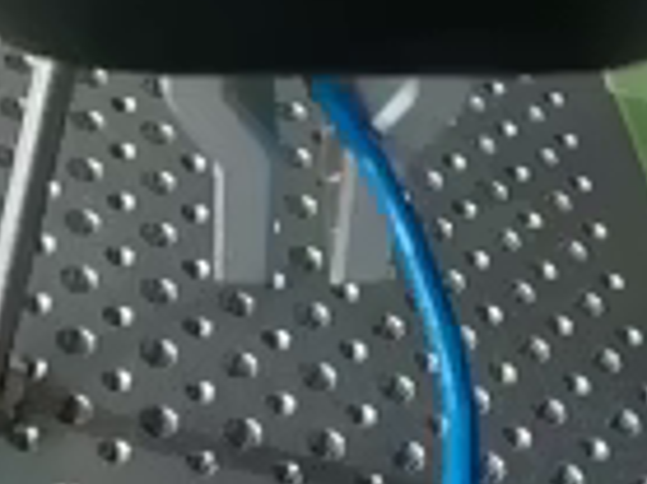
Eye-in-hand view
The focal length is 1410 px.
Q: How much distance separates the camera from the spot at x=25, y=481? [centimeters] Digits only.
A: 30.0
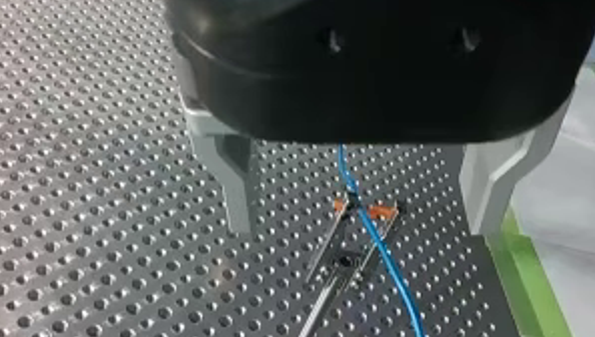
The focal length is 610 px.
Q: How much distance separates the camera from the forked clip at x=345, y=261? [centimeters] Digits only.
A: 31.5
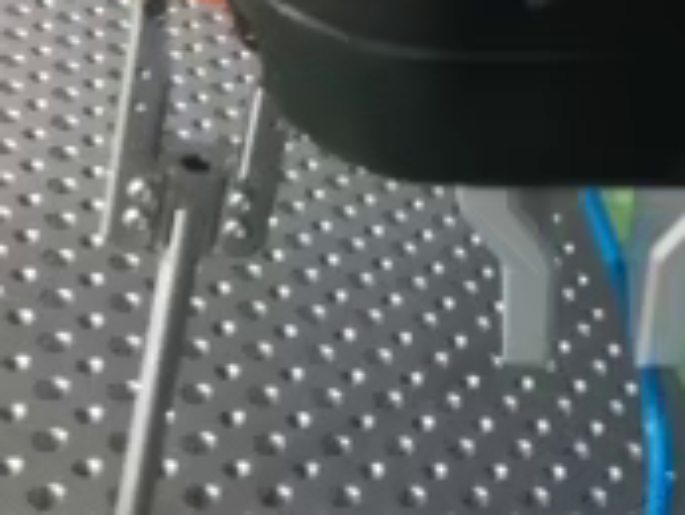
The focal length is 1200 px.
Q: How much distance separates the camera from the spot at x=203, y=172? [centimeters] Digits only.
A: 24.8
